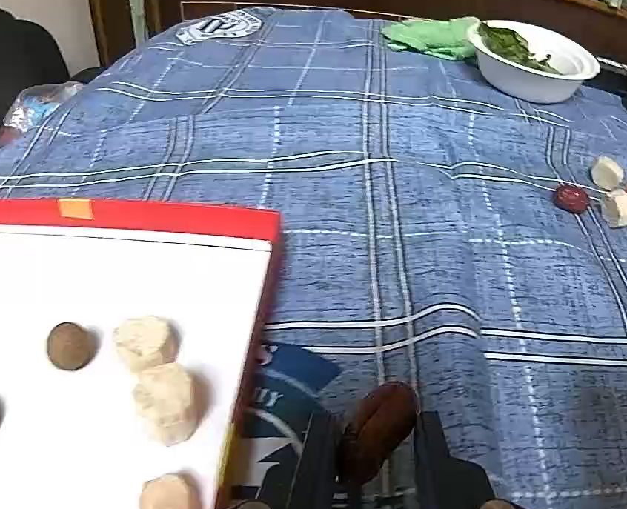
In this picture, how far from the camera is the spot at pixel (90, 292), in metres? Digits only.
0.222
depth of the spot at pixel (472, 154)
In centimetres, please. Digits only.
31.2
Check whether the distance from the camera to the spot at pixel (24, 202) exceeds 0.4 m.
no
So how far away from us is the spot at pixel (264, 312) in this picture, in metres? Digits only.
0.208
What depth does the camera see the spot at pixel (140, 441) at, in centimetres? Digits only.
16.4
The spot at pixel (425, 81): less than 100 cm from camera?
yes
